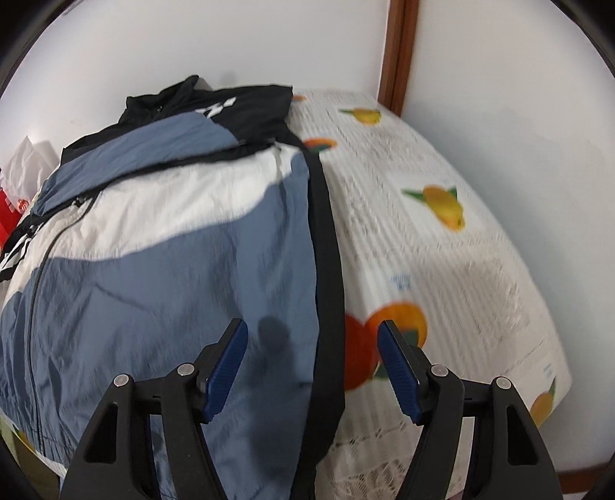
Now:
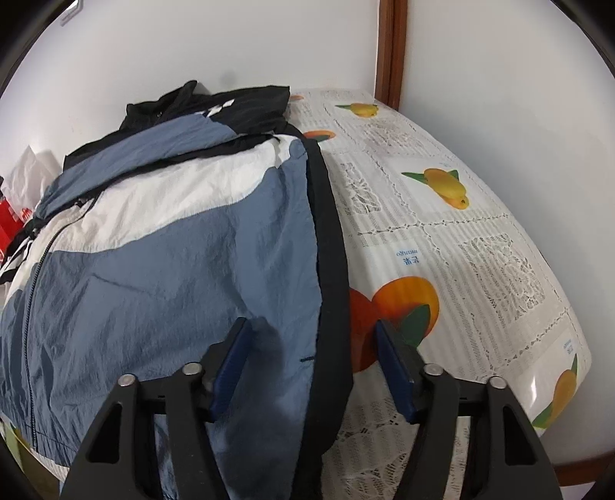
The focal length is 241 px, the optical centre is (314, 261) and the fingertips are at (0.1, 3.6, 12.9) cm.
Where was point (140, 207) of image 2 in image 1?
[140, 215]
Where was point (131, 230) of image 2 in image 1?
[132, 239]
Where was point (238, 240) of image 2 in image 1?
[239, 260]
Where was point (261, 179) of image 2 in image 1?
[263, 195]
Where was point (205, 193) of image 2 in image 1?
[207, 206]
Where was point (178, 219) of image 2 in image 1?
[180, 233]
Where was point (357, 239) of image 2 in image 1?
[353, 263]
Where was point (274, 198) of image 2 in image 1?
[275, 218]
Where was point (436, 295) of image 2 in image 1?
[425, 320]
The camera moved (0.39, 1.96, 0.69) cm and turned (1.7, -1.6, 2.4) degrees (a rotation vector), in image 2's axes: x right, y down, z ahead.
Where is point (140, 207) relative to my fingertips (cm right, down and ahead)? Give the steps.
Match in image 1: (140, 215)
Lens distortion: too large to triangulate
Depth ≈ 17.5 cm
Right of the camera ≈ -16.0 cm
Down from the camera ≈ -5.1 cm
Offset = (right, down, depth) − fingertips = (-16.0, -5.1, 17.5) − (0.1, 3.6, 12.9) = (-16.1, -8.7, 4.6) cm
Is that point where the fingertips would close? no
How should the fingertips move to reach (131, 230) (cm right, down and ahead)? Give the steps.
Match in image 1: (132, 239)
Lens distortion: too large to triangulate
Depth ≈ 15.9 cm
Right of the camera ≈ -15.5 cm
Down from the camera ≈ -2.7 cm
Offset = (right, down, depth) − fingertips = (-15.5, -2.7, 15.9) − (0.1, 3.6, 12.9) = (-15.6, -6.3, 3.0) cm
Is that point where the fingertips would close? no
